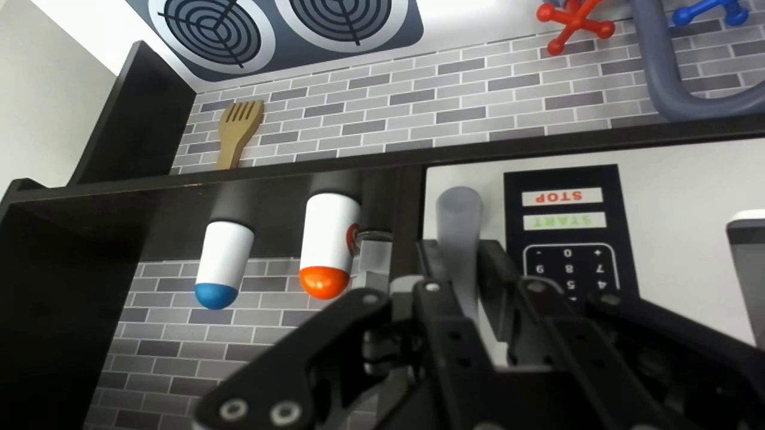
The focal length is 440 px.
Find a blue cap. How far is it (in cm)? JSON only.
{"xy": [216, 296], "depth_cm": 29.0}
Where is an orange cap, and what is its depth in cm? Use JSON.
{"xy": [323, 279], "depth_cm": 23.7}
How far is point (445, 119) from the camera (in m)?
0.38
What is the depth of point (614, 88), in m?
0.34
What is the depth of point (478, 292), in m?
0.17
